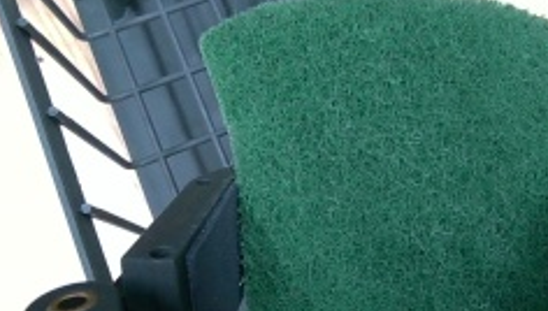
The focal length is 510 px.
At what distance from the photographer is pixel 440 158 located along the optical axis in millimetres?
79

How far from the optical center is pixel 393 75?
0.261ft

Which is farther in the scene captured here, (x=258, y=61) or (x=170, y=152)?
(x=170, y=152)

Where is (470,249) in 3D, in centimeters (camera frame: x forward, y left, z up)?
(7.7, -3.2, -1.5)

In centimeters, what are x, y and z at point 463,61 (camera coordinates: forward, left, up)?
(7.8, -3.0, 1.5)

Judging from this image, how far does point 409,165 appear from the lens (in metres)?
0.08

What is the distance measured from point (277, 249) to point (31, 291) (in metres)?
0.18

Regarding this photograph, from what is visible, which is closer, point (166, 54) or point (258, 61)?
point (258, 61)

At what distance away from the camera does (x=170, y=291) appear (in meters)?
0.07

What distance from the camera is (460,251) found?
0.08 metres

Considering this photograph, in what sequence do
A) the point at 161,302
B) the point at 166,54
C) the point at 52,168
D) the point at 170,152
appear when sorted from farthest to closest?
the point at 166,54 → the point at 170,152 → the point at 52,168 → the point at 161,302

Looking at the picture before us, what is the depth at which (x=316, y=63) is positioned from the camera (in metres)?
0.08

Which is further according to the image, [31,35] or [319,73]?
[31,35]

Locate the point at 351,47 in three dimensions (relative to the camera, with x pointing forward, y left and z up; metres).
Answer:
(0.081, -0.013, 0.017)

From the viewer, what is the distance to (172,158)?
8.13 inches

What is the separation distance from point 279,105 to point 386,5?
0.076 ft

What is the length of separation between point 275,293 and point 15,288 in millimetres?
181

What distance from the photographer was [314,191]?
82mm

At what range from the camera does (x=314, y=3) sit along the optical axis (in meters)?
0.08

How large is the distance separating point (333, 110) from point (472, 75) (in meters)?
0.02

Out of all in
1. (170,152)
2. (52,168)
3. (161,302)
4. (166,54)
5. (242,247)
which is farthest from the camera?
(166,54)

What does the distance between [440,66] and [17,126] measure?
22.1 centimetres

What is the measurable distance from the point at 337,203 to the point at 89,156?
0.18 meters
